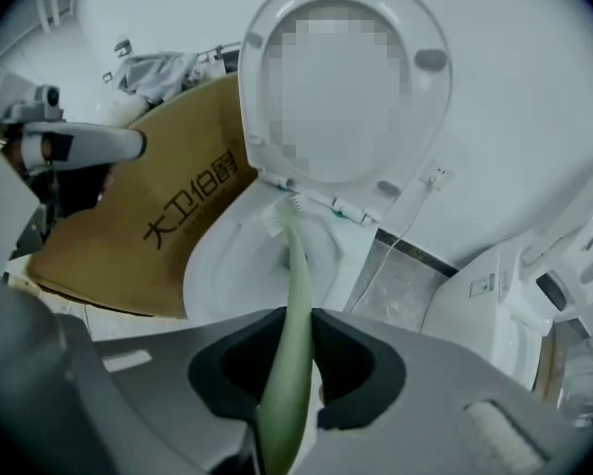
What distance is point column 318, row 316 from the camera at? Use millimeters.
95 mm
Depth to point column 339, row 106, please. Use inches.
8.0 in
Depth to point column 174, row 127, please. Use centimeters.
25.4 cm
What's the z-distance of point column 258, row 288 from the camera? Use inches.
17.8 in
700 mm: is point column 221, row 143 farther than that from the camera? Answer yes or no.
no
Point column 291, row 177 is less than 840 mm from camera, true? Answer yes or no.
yes
